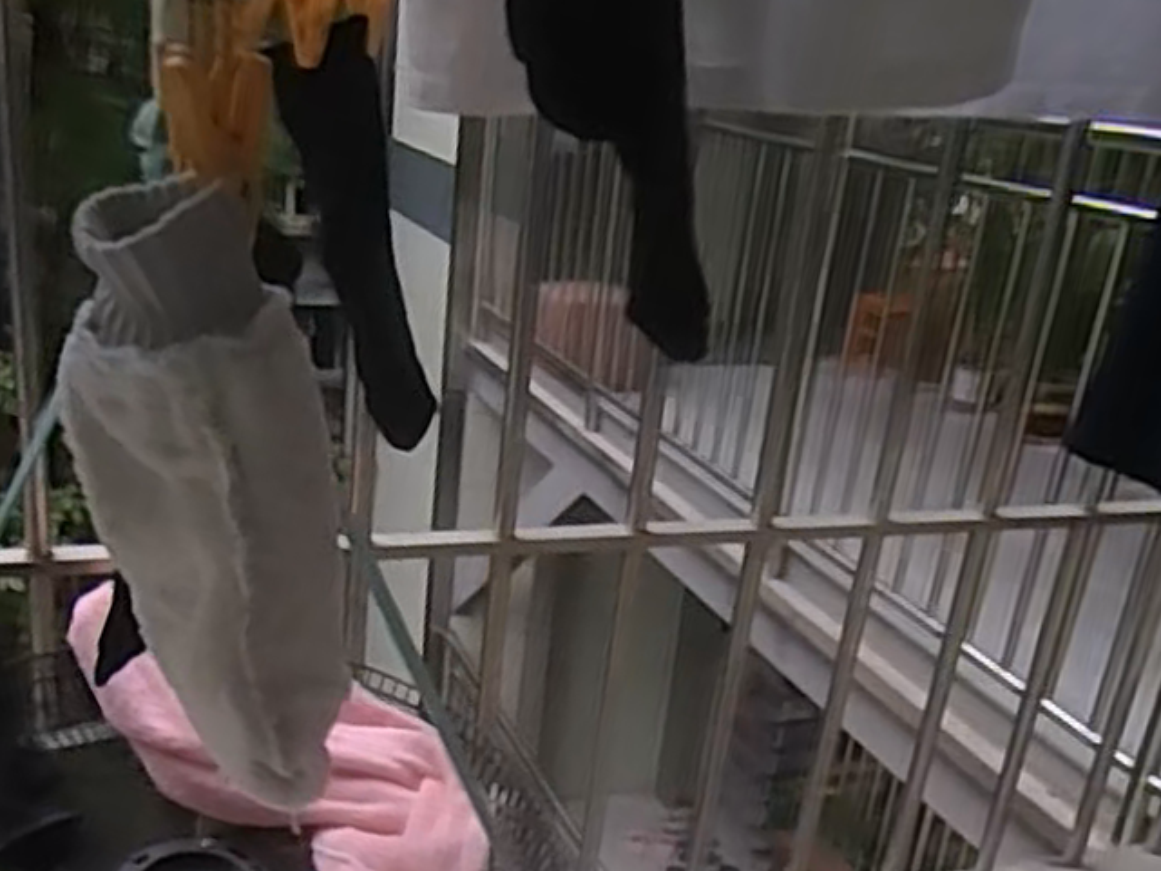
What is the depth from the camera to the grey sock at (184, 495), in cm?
40.4
